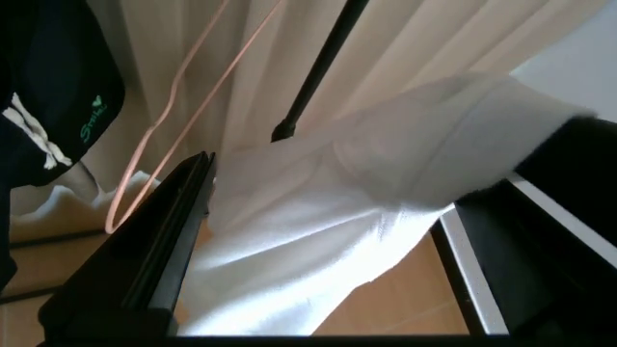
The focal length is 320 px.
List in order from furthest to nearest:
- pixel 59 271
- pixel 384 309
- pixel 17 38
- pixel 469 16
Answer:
pixel 384 309
pixel 59 271
pixel 469 16
pixel 17 38

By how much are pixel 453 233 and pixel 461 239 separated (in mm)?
43

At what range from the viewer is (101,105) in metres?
0.613

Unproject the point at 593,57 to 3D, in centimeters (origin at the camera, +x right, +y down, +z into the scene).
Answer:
(85.7, -34.5, 92.6)

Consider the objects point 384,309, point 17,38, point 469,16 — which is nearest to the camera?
point 17,38

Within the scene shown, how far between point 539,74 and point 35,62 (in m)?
1.338

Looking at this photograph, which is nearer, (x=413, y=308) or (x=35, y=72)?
(x=35, y=72)

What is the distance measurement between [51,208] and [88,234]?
15.3cm

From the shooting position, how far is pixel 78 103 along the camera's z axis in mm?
540

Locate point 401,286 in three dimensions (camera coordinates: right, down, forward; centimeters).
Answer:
(44.2, 51.8, 143.2)

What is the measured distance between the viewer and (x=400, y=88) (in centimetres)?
106.0

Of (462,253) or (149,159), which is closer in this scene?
(149,159)

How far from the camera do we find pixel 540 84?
1.064 m

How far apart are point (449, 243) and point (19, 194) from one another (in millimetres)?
1678

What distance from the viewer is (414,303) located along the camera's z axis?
4.653ft

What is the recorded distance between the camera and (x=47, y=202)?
1.081m

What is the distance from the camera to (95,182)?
39.56 inches

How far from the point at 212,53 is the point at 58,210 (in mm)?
858

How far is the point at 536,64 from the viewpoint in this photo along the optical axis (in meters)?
1.058

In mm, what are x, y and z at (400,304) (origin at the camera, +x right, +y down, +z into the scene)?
(426, 581, 1392)

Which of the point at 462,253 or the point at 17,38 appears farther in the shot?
the point at 462,253

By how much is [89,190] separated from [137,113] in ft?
1.435

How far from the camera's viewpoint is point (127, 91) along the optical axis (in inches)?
27.27
